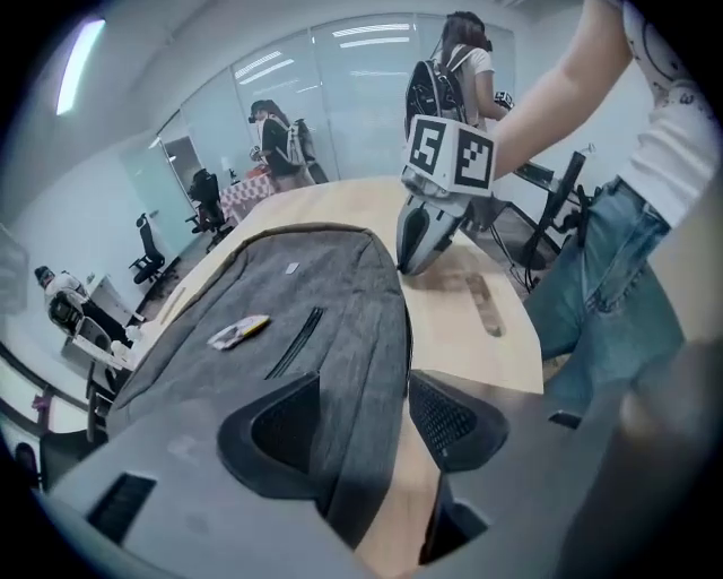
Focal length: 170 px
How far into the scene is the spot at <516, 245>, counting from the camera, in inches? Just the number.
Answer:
54.3
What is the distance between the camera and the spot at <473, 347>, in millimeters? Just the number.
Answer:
177
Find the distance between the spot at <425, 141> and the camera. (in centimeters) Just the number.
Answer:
13.8
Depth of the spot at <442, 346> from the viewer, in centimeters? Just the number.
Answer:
18.4
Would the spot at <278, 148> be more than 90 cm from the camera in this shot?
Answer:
Yes.
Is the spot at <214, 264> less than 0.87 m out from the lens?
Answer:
Yes.
